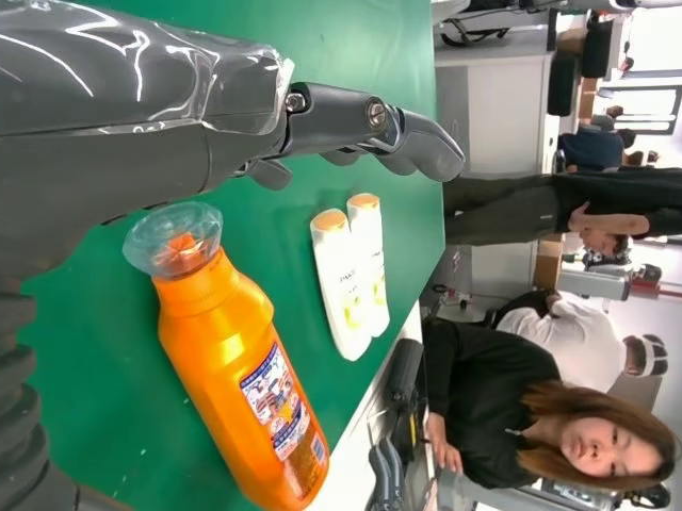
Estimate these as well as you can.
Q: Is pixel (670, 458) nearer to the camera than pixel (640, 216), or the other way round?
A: Pixel (670, 458).
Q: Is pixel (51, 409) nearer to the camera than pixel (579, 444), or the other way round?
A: Pixel (51, 409).
